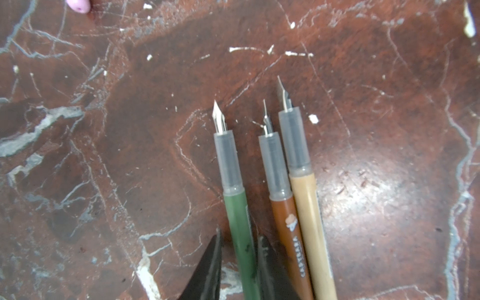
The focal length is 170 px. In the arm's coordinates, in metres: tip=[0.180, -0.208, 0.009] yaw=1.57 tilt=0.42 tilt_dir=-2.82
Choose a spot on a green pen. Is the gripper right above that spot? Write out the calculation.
Green pen: pixel (232, 183)
Where the gripper would land: (237, 246)
Offset right in the image ≈ -0.003 m
Offset up in the image ≈ 0.034 m
Image right, in the arm's axes = (cos(yaw), sin(yaw)) = (cos(1.57), sin(1.57)) = (0.001, 1.000)
Image up, in the arm's axes = (-sin(yaw), cos(yaw)) = (-1.000, 0.001)
Move = offset right × image right + offset up × image up = -0.003 × (0.001, 1.000) + 0.034 × (-1.000, 0.001) = (-0.034, -0.003) m
New position = tip + move = (0.180, -0.208) + (-0.034, -0.003) = (0.146, -0.211) m
Distance to move = √((-0.034)² + (-0.003)²) = 0.034 m
Lined up (within 0.02 m)? 0.034 ≥ 0.02, so no
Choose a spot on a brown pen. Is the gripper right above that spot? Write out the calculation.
Brown pen: pixel (282, 201)
Where the gripper would land: (237, 246)
Offset right in the image ≈ 0.023 m
Offset up in the image ≈ 0.027 m
Image right, in the arm's axes = (cos(yaw), sin(yaw)) = (cos(1.57), sin(1.57)) = (0.001, 1.000)
Image up, in the arm's axes = (-sin(yaw), cos(yaw)) = (-1.000, 0.001)
Move = offset right × image right + offset up × image up = 0.023 × (0.001, 1.000) + 0.027 × (-1.000, 0.001) = (-0.027, 0.023) m
New position = tip + move = (0.180, -0.208) + (-0.027, 0.023) = (0.153, -0.185) m
Distance to move = √((-0.027)² + 0.023²) = 0.035 m
Lined up (within 0.02 m)? 0.035 ≥ 0.02, so no
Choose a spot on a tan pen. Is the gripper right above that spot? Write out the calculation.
Tan pen: pixel (302, 180)
Where the gripper would land: (237, 246)
Offset right in the image ≈ 0.032 m
Offset up in the image ≈ 0.037 m
Image right, in the arm's axes = (cos(yaw), sin(yaw)) = (cos(1.57), sin(1.57)) = (0.001, 1.000)
Image up, in the arm's axes = (-sin(yaw), cos(yaw)) = (-1.000, 0.001)
Move = offset right × image right + offset up × image up = 0.032 × (0.001, 1.000) + 0.037 × (-1.000, 0.001) = (-0.037, 0.032) m
New position = tip + move = (0.180, -0.208) + (-0.037, 0.032) = (0.143, -0.176) m
Distance to move = √((-0.037)² + 0.032²) = 0.049 m
Lined up (within 0.02 m)? 0.049 ≥ 0.02, so no
